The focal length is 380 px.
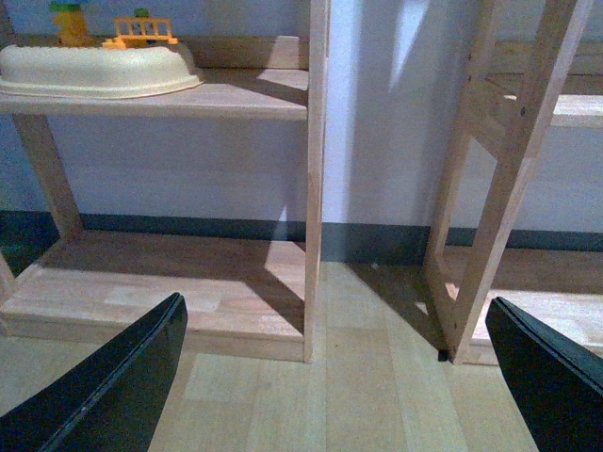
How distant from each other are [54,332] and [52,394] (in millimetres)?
784

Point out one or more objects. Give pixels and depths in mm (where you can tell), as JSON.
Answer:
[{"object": "cream basin", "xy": [94, 71]}, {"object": "floor", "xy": [377, 320], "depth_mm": 787}]

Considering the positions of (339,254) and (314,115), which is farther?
(339,254)

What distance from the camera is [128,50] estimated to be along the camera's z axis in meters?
0.481

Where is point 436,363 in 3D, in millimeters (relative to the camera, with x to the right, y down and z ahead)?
(253, 248, 700)

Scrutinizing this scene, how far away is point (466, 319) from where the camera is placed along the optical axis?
2.101 feet

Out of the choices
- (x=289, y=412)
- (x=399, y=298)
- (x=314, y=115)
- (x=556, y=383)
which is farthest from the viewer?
(x=399, y=298)

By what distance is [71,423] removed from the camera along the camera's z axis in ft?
0.192

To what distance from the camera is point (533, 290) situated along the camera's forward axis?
2.525 ft

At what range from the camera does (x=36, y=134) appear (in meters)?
0.774

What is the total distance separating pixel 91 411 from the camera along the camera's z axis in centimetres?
6.2

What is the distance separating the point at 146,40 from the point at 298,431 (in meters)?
0.634

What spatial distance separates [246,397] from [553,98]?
619 mm

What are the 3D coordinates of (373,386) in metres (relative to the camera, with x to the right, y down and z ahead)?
(0.127, 0.273, 0.658)

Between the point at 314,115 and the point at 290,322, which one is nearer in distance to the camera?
the point at 314,115

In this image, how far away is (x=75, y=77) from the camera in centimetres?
47.3

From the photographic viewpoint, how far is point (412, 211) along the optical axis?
2.819ft

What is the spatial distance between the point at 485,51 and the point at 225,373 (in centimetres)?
69.9
